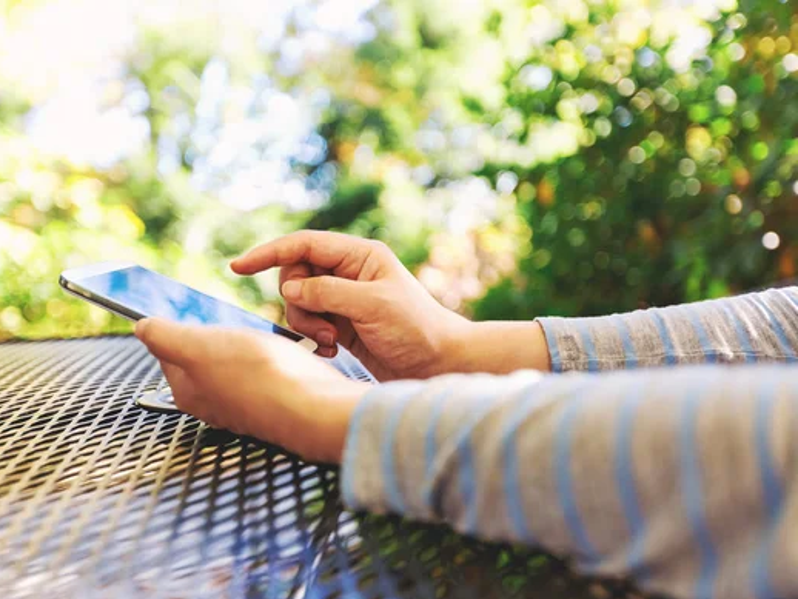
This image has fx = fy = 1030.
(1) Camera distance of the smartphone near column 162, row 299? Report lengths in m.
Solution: approx. 0.527 m
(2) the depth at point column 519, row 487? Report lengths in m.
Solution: approx. 0.358 m
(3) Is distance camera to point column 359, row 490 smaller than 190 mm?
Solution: nope
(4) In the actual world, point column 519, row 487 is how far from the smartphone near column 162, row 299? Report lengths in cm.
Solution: approx. 23.7 cm
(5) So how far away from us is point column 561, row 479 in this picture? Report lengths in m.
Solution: approx. 0.354 m
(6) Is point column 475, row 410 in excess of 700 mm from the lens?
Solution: nope
